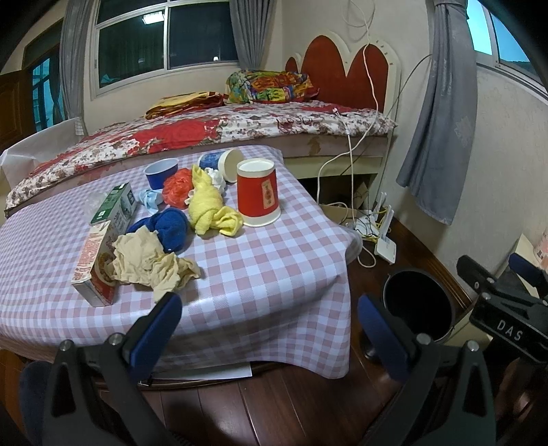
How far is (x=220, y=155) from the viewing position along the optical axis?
39.2cm

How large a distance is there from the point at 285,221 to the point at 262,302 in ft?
0.44

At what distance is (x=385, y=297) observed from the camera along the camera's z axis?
1.392ft

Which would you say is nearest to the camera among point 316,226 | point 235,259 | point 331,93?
point 235,259

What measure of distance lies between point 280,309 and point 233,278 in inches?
2.67

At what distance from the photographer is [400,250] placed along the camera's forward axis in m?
0.89

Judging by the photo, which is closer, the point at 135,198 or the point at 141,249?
the point at 141,249

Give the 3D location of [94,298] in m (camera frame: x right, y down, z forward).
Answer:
(-0.210, 0.079, 0.180)

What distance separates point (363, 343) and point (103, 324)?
2.208 ft

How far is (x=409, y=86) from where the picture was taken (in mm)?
621

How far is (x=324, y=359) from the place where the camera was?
294 millimetres

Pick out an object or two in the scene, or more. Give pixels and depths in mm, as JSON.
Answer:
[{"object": "red wad", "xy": [178, 187], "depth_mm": 339}, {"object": "red carton", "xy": [94, 262], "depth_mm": 182}, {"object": "yellow rag", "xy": [209, 207], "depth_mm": 275}, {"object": "blue rag", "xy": [170, 228], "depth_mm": 249}, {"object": "checked table", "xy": [260, 274], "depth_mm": 235}, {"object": "beige crumpled paper", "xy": [147, 262], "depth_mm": 205}]

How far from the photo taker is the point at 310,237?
283 mm

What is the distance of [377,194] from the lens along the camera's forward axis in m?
1.06

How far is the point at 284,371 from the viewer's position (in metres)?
0.51

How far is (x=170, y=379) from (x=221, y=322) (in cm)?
40.5

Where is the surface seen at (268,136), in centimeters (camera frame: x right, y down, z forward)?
(0.4, -33.6, 67.1)

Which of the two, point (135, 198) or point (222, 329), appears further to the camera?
point (135, 198)
